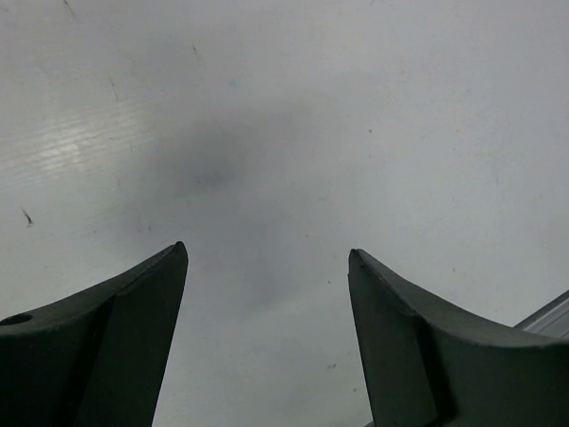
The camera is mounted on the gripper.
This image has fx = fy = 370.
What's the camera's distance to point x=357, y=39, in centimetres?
32.1 cm
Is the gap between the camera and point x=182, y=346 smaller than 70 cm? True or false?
true
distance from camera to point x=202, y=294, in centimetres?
30.0 cm
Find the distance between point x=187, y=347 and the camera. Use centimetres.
30.2 cm
